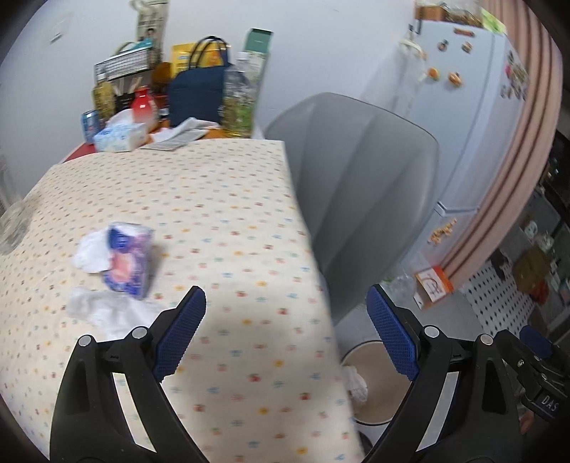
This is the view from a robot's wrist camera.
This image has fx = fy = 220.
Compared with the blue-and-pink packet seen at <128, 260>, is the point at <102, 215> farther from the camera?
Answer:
yes
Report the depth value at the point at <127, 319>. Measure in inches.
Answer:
6 inches
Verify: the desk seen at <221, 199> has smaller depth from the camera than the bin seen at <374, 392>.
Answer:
yes
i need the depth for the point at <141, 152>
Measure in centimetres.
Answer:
42 centimetres
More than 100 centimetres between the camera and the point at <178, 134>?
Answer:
no
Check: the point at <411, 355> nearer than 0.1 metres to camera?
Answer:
yes
